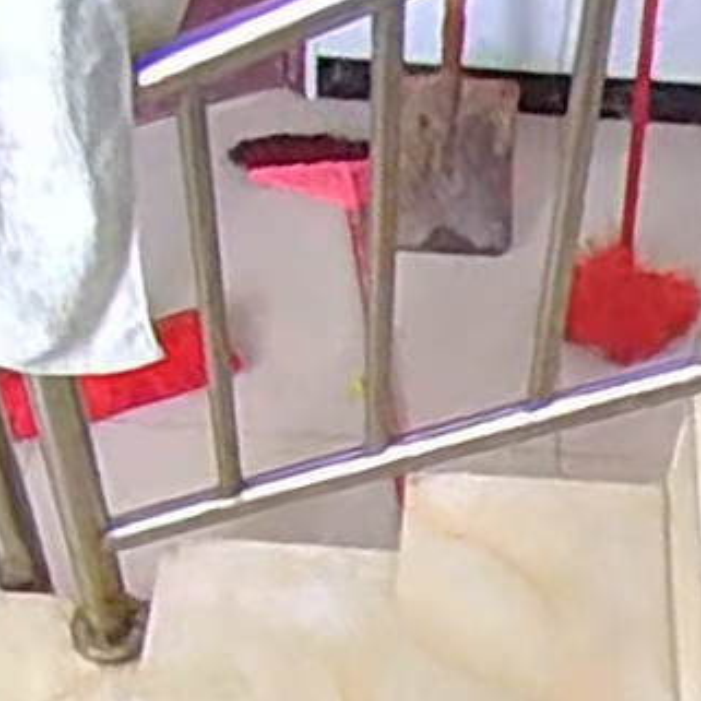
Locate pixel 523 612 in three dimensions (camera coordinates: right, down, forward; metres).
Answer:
(0.157, 0.238, 1.345)

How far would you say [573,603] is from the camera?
4.414ft

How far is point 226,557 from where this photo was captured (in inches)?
59.33

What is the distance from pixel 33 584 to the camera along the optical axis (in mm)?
1644

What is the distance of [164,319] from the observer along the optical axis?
7.292 ft

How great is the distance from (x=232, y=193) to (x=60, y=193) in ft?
4.824

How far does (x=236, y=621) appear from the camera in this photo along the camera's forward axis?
4.873 ft

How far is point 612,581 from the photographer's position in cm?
135.5

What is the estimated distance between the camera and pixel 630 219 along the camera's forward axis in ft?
7.846

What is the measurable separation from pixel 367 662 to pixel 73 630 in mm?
445

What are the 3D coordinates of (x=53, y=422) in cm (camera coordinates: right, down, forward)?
(-26.5, 6.5, 134.7)

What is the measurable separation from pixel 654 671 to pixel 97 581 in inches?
22.67

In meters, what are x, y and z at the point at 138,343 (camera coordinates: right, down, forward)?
(-0.177, -0.005, 1.257)

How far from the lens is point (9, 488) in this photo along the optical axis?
158.8cm

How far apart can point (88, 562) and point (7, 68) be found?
0.616m

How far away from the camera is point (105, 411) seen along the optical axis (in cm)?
219.2
